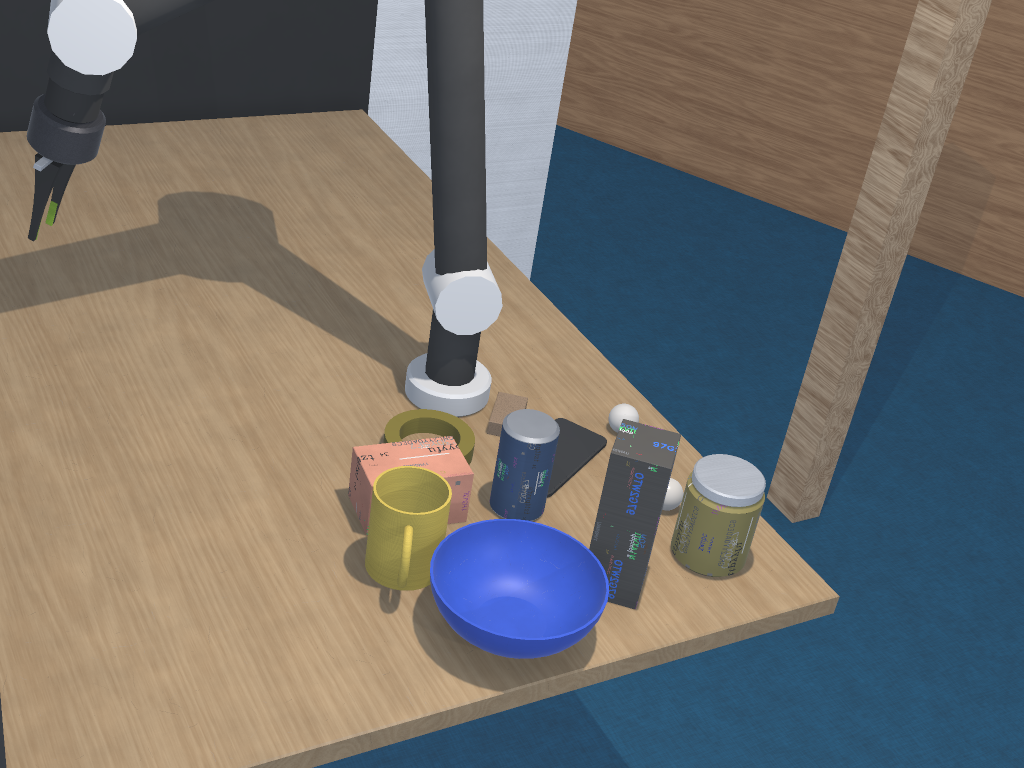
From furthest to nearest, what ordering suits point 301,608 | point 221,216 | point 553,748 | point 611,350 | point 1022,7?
point 1022,7 > point 611,350 > point 553,748 > point 221,216 > point 301,608

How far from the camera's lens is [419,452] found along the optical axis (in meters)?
1.579

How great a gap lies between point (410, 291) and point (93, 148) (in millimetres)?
643

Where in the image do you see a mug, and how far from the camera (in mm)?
(406, 533), 1423 mm

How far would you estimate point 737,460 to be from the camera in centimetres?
157.3

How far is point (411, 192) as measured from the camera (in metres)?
2.313

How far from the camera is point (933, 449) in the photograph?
11.143 ft

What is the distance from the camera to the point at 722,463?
1.564m

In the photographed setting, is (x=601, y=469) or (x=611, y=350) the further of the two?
(x=611, y=350)

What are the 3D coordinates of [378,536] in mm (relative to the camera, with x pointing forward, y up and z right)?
(1461, -162, -142)

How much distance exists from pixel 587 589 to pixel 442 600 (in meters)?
0.177

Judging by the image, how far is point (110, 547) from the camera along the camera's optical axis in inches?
58.14

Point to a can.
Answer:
(524, 464)

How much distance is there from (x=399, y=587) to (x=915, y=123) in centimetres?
154.8

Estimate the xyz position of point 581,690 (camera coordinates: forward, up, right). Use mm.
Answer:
(2535, -565, 128)

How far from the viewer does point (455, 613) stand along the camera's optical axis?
4.491 feet

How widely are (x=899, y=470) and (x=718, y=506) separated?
1.908 m

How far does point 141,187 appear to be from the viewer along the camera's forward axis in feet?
7.180

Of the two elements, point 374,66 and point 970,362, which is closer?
point 374,66
